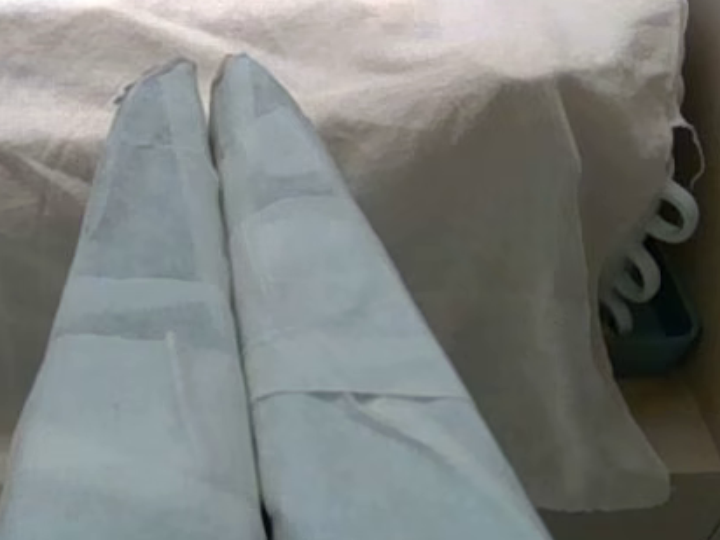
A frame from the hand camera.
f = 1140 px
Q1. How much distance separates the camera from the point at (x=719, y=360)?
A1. Approximately 31.2 inches

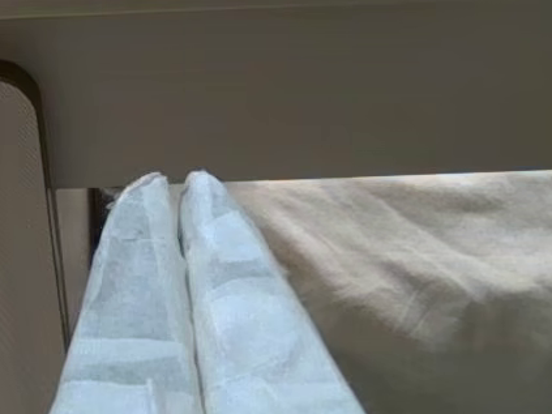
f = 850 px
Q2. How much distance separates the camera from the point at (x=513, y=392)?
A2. Approximately 27.3 inches

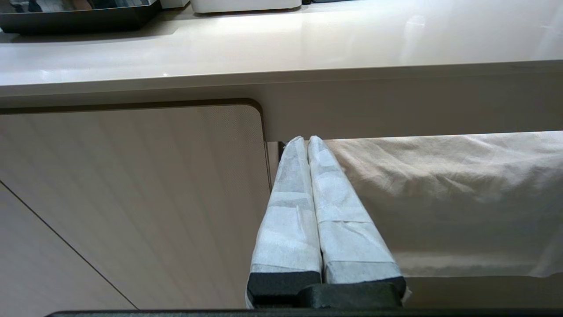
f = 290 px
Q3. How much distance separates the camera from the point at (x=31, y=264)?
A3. Approximately 24.7 inches

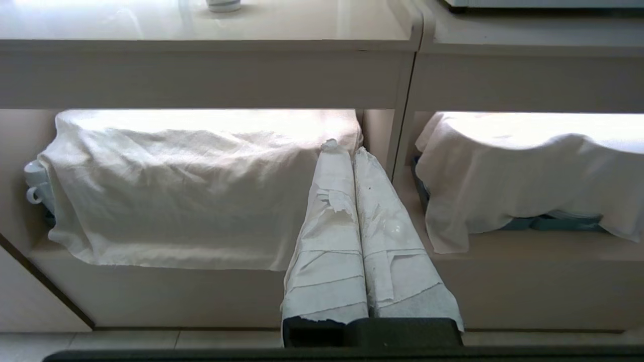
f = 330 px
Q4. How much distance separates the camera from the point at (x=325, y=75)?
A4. Approximately 17.9 inches

